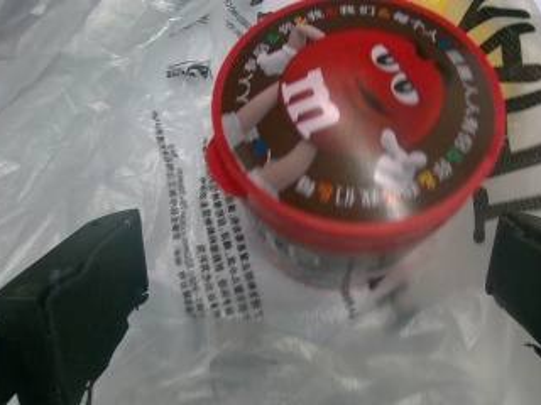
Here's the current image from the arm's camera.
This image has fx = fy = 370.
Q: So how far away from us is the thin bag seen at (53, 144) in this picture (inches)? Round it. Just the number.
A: 5
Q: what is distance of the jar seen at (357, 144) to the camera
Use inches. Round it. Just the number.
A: 3
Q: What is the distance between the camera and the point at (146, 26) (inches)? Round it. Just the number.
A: 6
